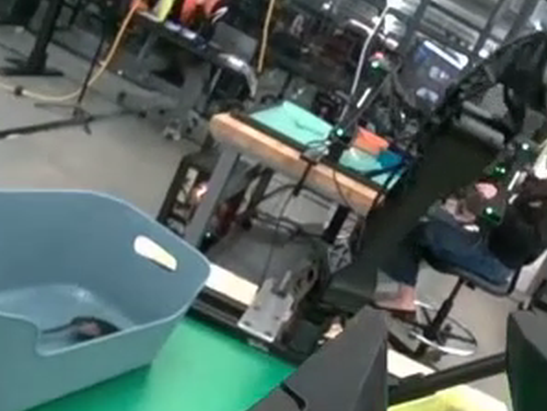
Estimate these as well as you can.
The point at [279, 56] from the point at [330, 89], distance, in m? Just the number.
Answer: 0.5
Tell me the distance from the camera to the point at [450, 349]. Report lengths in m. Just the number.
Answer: 2.6
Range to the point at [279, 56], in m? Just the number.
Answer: 4.6
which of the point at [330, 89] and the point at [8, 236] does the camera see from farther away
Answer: point at [330, 89]
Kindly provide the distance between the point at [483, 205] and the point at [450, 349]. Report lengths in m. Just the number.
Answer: 0.8
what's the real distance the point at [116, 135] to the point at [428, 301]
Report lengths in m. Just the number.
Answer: 2.3
